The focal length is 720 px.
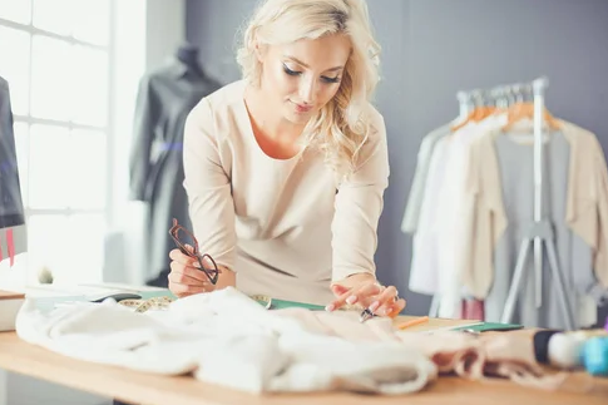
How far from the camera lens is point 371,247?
1.47 meters

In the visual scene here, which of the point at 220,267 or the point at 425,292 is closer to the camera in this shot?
the point at 220,267

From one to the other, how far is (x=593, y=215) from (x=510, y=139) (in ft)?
1.16

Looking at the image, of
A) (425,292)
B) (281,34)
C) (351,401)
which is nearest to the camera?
(351,401)

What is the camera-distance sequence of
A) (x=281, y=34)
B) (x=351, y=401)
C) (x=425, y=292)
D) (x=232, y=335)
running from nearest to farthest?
1. (x=351, y=401)
2. (x=232, y=335)
3. (x=281, y=34)
4. (x=425, y=292)

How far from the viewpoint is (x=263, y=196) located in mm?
1566

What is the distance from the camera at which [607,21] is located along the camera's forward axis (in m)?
2.37

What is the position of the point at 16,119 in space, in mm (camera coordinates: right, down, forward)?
(-979, -283, 2490)

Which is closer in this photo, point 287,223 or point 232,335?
point 232,335

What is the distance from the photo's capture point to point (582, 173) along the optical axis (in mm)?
2286

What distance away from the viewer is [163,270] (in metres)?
2.68

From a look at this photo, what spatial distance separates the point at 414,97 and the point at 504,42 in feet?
1.24

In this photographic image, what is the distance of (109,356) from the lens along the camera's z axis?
0.73 metres

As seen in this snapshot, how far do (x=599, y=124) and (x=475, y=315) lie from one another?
2.51ft

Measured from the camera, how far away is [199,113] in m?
1.53

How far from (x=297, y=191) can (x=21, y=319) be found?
79cm

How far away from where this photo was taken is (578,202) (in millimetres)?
2286

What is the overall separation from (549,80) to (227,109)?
4.60 ft

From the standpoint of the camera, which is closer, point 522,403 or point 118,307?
point 522,403

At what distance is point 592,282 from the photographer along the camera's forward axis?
7.45ft

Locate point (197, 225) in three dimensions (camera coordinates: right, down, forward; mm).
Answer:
(-220, 47, 1505)

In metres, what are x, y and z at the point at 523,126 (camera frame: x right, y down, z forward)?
(0.74, -0.26, 2.41)

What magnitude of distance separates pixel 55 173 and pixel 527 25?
178 centimetres
